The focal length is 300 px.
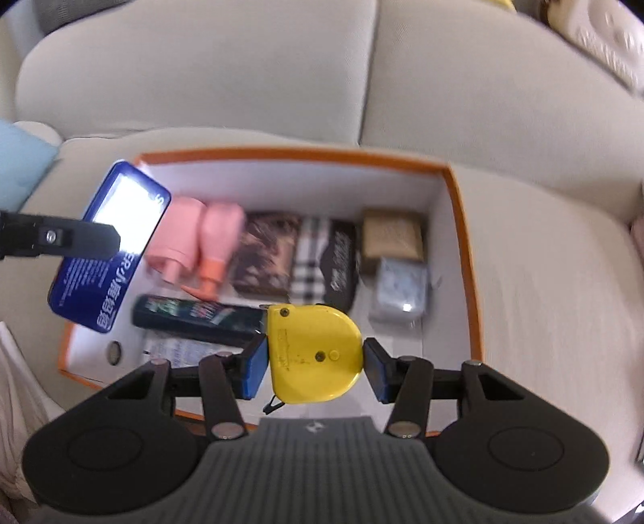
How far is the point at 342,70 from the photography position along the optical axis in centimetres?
39.6

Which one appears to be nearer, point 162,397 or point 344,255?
point 162,397

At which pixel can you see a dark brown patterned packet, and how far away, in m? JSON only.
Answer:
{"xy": [265, 250], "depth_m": 0.324}

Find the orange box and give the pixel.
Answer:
(463, 225)

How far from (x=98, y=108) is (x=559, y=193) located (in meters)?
1.02

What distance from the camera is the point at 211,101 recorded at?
0.46 metres

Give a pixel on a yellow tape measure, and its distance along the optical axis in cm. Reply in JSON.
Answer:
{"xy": [313, 354], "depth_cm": 12.5}

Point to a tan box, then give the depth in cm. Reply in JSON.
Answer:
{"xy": [392, 233], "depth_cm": 31.6}

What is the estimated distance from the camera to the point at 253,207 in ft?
1.10

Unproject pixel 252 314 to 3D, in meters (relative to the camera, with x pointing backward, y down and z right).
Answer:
(-0.286, 0.037, -0.072)

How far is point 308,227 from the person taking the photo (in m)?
0.34

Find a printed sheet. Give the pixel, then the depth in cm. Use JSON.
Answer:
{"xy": [177, 350], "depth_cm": 28.0}

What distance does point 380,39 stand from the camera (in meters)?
0.35

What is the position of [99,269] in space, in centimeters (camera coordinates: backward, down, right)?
(-18.4, -0.6, -17.6)

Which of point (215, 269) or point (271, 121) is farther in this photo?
point (271, 121)

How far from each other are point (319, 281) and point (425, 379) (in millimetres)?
237

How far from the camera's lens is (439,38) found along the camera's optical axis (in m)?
0.33

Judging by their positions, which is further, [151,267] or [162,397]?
[151,267]

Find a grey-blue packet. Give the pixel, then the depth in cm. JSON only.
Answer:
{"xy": [403, 290], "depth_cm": 29.2}

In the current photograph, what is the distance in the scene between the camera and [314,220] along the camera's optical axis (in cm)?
34.6

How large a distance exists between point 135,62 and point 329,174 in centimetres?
50.5

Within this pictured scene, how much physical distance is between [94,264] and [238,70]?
41.3cm

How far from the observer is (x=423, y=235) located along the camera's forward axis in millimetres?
326
